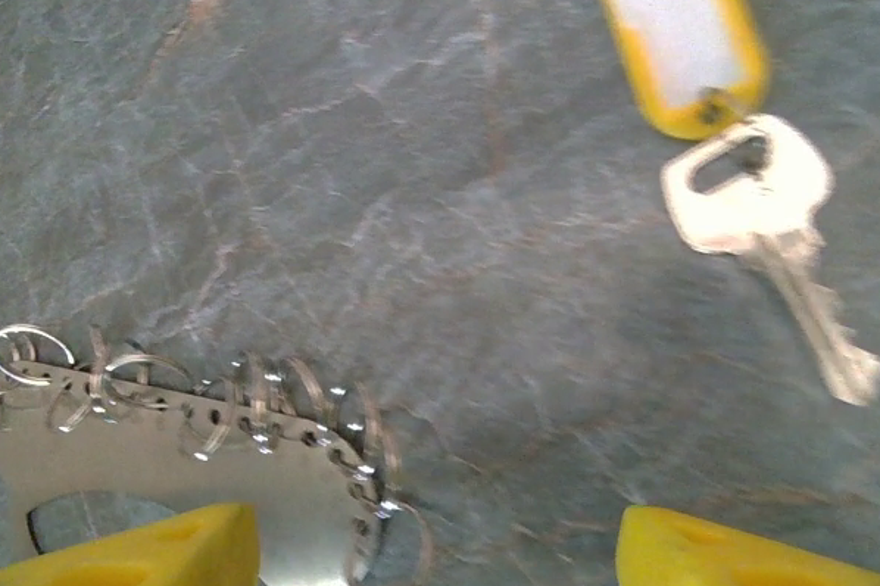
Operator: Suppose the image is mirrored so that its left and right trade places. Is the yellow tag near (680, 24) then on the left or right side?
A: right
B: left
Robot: B: left
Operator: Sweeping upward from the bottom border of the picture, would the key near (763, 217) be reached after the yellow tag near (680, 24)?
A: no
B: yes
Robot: A: no
